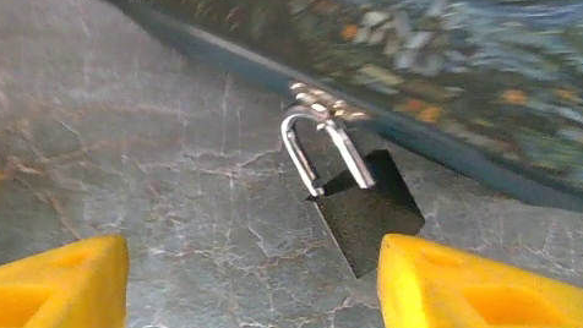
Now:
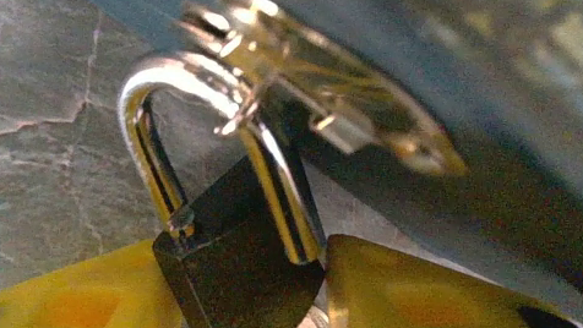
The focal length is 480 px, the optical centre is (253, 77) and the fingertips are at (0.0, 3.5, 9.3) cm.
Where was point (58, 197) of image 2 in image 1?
[280, 189]
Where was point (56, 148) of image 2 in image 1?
[275, 165]
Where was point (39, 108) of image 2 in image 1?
[263, 147]
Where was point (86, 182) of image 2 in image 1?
[292, 180]
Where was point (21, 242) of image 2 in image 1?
[268, 214]
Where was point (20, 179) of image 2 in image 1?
[261, 183]
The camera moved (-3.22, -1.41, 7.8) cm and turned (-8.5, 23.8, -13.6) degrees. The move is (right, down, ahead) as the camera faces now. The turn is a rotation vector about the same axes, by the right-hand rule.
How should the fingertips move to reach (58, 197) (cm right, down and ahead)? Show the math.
Same point in image 1: (280, 189)
Lens distortion: small
Without the rotation = (280, 189) rotated by (8.5, -23.8, 13.6) degrees = (55, 100)
Disparity in y = 100 − 197 = -97 px
Pixels from centre = 100 − 77 = 23 px
Depth = (focal length × move down − pixels from centre × move ahead) ÷ disparity = (480 × (-1.41) − 23 × 7.8) ÷ (-97) = (-676.8 − 179.4) ÷ (-97) = -856.2 ÷ (-97) = 8.8 cm
Right of the camera = (x − centre x) × depth ÷ focal length = (58 − 253) × 8.8 ÷ 480 = -3.6 cm
Down from the camera = (y − centre y) × depth ÷ focal length = (197 − 77) × 8.8 ÷ 480 = 2.2 cm
Offset = (right, down, depth) − fingertips = (-3.6, 2.2, 8.8) − (0.0, 3.5, 9.3) = (-3.6, -1.3, -0.5) cm
Is that point where the fingertips would close? maybe
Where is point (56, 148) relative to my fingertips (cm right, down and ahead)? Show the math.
Same point in image 1: (275, 165)
Lens distortion: small
Without the rotation = (275, 165) rotated by (8.5, -23.8, 13.6) degrees = (55, 74)
Disparity in y = 74 − 148 = -74 px
Pixels from centre = 74 − 77 = -3 px
Depth = (focal length × move down − pixels from centre × move ahead) ÷ disparity = (480 × (-1.41) − (-3) × 7.8) ÷ (-74) = (-676.8 − (-23.4)) ÷ (-74) = -653.4 ÷ (-74) = 8.8 cm
Right of the camera = (x − centre x) × depth ÷ focal length = (56 − 253) × 8.8 ÷ 480 = -3.6 cm
Down from the camera = (y − centre y) × depth ÷ focal length = (148 − 77) × 8.8 ÷ 480 = 1.3 cm
Offset = (right, down, depth) − fingertips = (-3.6, 1.3, 8.8) − (0.0, 3.5, 9.3) = (-3.6, -2.2, -0.5) cm
Is that point where the fingertips would close? no
